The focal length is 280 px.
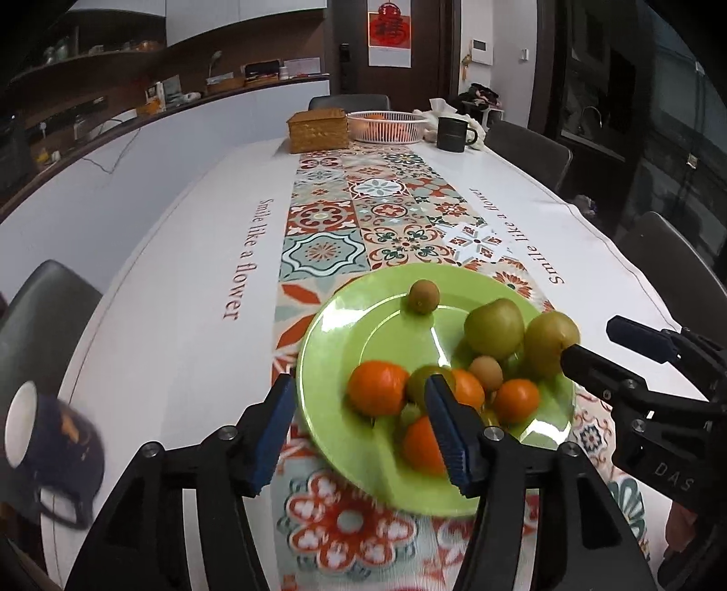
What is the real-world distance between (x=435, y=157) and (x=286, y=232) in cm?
48.4

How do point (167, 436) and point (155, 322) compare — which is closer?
point (167, 436)

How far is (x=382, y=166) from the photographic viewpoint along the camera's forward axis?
54.7cm

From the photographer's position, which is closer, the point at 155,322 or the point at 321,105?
the point at 155,322

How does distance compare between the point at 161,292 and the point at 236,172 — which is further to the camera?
the point at 236,172

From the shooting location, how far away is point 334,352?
0.681 ft

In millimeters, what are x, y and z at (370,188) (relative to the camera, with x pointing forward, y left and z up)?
(456, -17, 210)

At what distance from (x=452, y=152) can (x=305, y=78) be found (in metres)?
1.291

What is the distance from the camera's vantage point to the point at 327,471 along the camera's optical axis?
0.161 meters

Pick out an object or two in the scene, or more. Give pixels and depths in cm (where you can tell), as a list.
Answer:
- green plate [346,318]: 22.8 cm
- table [182,296]: 27.9 cm
- white basket [386,125]: 64.7 cm
- black mug [455,133]: 62.9 cm
- dark mug [50,450]
- wicker box [318,130]: 61.7 cm

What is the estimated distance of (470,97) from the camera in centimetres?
149.5

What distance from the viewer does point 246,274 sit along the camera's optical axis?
11.79 inches

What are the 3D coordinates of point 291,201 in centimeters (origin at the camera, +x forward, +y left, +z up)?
(42.9, 11.3, 17.9)

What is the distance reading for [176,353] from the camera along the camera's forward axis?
225 millimetres

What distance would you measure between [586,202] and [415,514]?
242.9cm

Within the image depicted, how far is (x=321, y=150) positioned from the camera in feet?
2.163

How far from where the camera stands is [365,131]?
681 mm

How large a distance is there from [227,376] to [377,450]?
0.136 meters
